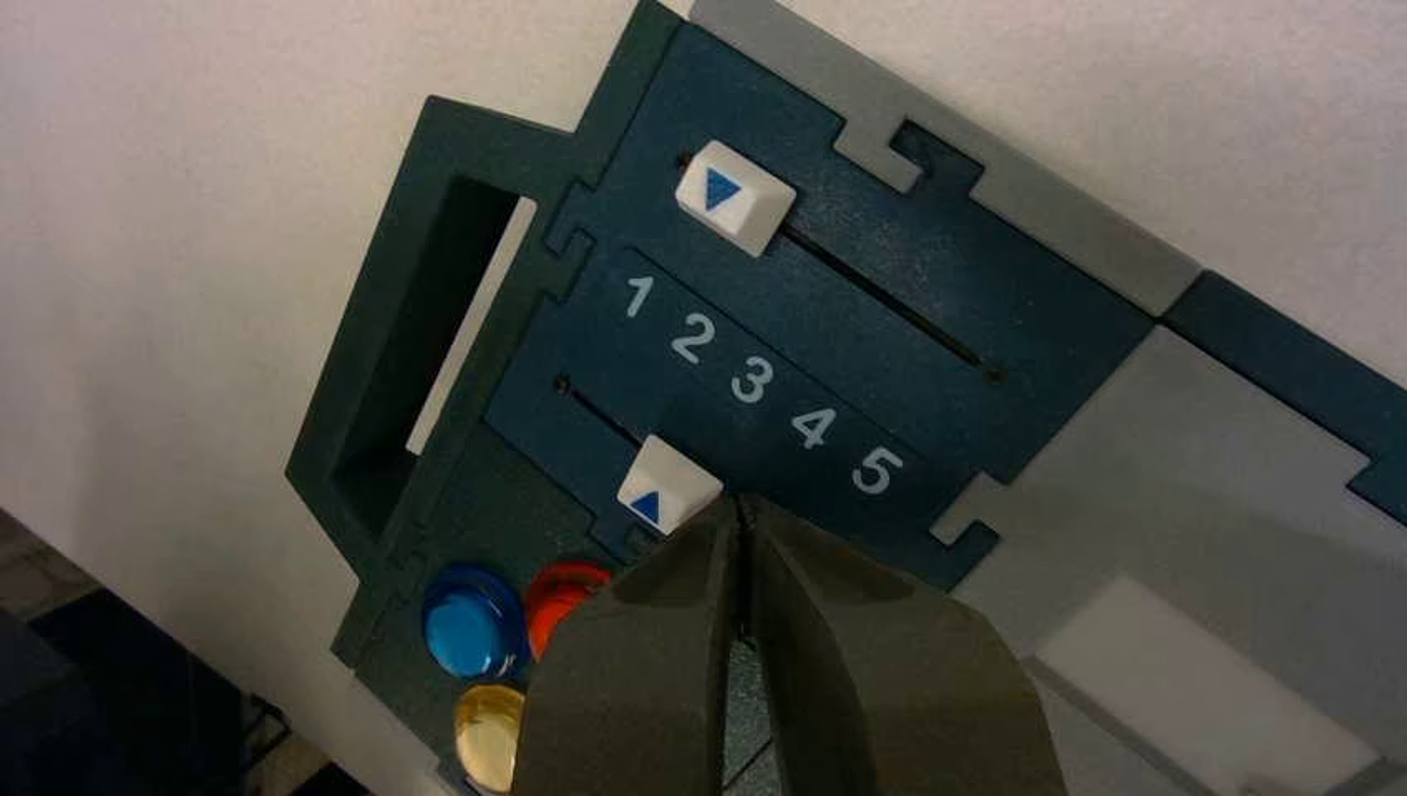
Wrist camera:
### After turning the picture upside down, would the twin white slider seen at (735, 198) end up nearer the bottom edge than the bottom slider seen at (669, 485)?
yes

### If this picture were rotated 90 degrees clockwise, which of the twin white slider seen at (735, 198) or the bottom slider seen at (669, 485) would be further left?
the bottom slider

